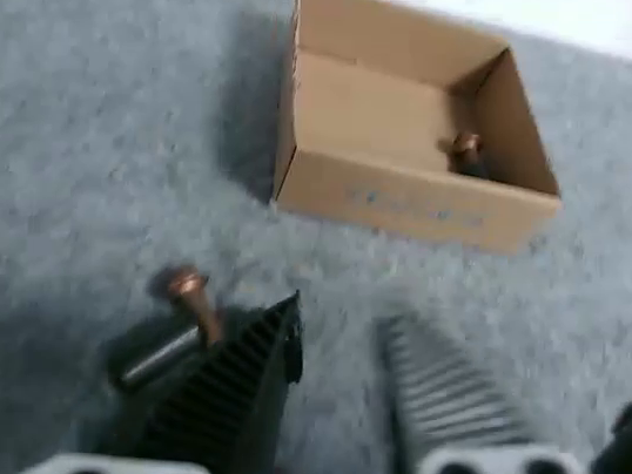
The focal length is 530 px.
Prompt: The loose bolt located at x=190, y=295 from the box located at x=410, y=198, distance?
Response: 12.2 cm.

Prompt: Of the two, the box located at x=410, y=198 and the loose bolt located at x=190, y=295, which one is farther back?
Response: The box.

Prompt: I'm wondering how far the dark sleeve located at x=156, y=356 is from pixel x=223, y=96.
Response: 17.6 cm.

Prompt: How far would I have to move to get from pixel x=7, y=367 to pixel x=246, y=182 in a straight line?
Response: 14.1 cm.

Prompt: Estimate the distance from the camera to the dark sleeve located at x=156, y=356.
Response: 21.2 cm.

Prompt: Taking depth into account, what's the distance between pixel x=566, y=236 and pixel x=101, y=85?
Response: 30.2 cm.

